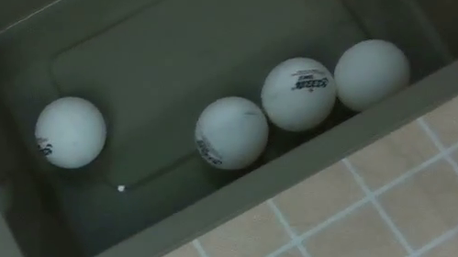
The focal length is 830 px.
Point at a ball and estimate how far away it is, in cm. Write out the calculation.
Location: (297, 95)
Edges: (271, 122), (325, 68)
Size in the image = √((325 - 271)² + (122 - 68)²) = 76 px
True size ≈ 4.0 cm
Depth = focal length · true size / size in the image = 830 · 4.0 / 76 = 43.7 cm
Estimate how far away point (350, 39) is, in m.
0.486
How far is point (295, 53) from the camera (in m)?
0.487
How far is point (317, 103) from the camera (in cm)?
44.5
